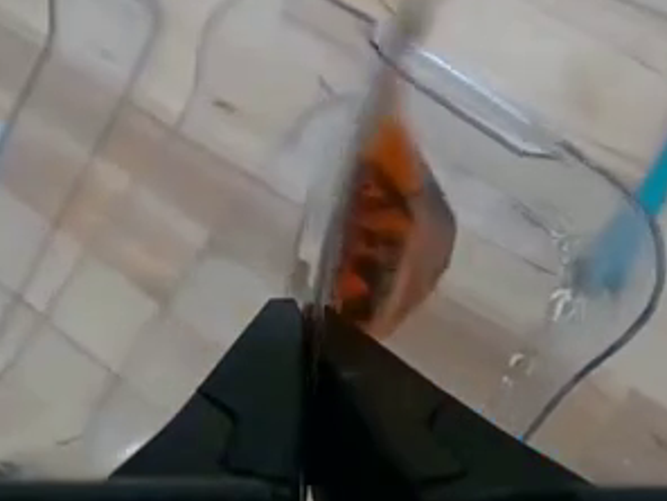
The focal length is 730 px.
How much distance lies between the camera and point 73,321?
1.239ft

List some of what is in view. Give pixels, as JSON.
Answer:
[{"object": "small orange-brown food packet", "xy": [381, 206]}]

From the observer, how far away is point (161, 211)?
36.9 cm

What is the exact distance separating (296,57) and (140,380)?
18.1 centimetres

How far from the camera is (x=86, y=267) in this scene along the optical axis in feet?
1.239

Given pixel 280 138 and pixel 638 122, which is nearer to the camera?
pixel 638 122

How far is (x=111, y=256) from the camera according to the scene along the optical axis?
0.374 metres

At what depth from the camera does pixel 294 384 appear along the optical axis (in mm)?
76

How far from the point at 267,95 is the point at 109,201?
101 millimetres

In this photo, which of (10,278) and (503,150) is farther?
(10,278)

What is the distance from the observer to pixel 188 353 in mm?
363

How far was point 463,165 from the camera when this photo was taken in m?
0.338

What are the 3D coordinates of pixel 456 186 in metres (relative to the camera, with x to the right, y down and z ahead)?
(0.054, -0.029, 0.339)

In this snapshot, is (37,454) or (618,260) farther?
(37,454)

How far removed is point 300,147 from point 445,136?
0.223 feet

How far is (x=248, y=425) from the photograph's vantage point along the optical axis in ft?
0.221

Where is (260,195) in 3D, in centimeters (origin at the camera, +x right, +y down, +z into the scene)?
(-3.7, -2.7, 35.8)

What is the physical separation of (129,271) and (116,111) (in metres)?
0.086
